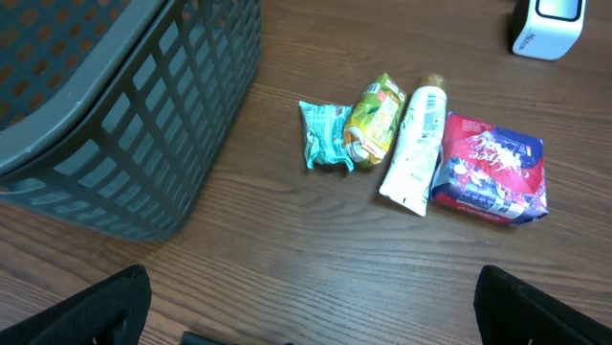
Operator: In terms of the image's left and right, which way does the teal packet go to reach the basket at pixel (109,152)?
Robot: left
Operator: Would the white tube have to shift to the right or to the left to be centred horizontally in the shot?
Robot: left
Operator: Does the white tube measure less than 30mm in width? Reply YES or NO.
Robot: NO
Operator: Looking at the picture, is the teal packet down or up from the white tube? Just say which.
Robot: up
